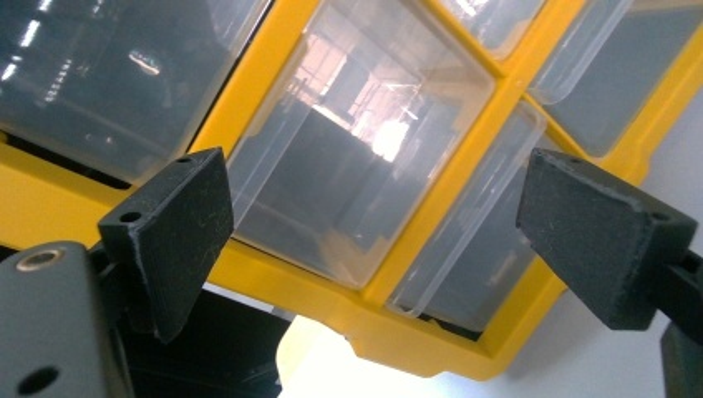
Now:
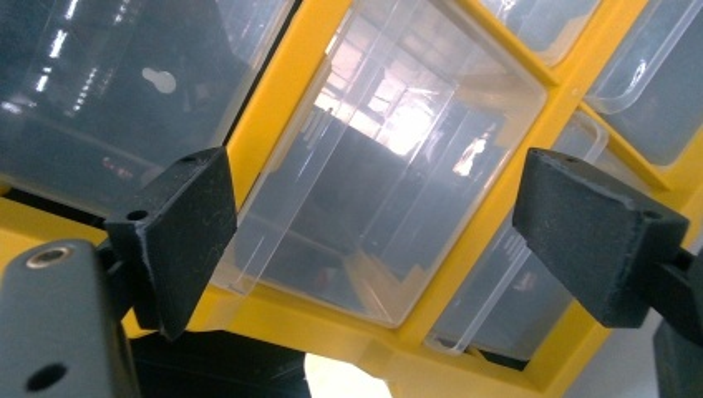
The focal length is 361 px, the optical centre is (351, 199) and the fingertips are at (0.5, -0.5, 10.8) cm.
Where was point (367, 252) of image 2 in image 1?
[335, 227]
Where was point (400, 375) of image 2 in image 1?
[362, 331]
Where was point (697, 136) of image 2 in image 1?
[627, 132]
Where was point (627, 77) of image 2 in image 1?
[563, 71]
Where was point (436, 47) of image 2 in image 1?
[409, 46]
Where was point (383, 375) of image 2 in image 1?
[347, 331]
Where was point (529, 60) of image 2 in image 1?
[481, 54]
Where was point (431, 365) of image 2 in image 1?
[390, 324]
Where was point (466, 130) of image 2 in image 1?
[427, 116]
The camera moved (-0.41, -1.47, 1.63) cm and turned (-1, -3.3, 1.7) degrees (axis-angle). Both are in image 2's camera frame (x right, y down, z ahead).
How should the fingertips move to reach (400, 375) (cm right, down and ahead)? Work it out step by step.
In image 1: (362, 331)
Lens distortion: small
Without the rotation = (362, 331) rotated by (1, 3.3, -1.7) degrees = (387, 324)
Disparity in y = 324 - 375 = -51 px
Pixels from centre = 324 - 199 = 125 px
Depth = (focal length * move down - pixels from centre * move ahead) / disparity = (361 * (-1.47) - 125 * 1.63) / (-51) = (-530.67 - 203.75) / (-51) = -734.42 / (-51) = 14.4 cm
Right of the camera = (x - centre x) * depth / focal length = (400 - 351) * 14.4 / 361 = 2.0 cm
Down from the camera = (y - centre y) * depth / focal length = (375 - 199) * 14.4 / 361 = 7.0 cm
From the fingertips = (right, down, depth) - fingertips = (2.0, 7.0, 14.4) - (0.5, -0.5, 10.8) = (1.5, 7.5, 3.6) cm
Would the fingertips close on that exact spot? no
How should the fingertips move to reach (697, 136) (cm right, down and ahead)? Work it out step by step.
In image 1: (627, 132)
Lens distortion: small
Without the rotation = (627, 132) rotated by (1, 3.3, -1.7) degrees = (660, 113)
Disparity in x = 660 - 697 = -37 px
Pixels from centre = 660 - 351 = 309 px
Depth = (focal length * move right - pixels from centre * move ahead) / disparity = (361 * (-0.41) - 309 * 1.63) / (-37) = (-148.01 - 503.67) / (-37) = -651.68 / (-37) = 17.6 cm
Right of the camera = (x - centre x) * depth / focal length = (697 - 351) * 17.6 / 361 = 16.9 cm
Down from the camera = (y - centre y) * depth / focal length = (136 - 199) * 17.6 / 361 = -3.1 cm
From the fingertips = (right, down, depth) - fingertips = (16.9, -3.1, 17.6) - (0.5, -0.5, 10.8) = (16.4, -2.6, 6.8) cm
Would the fingertips close on that exact spot? no
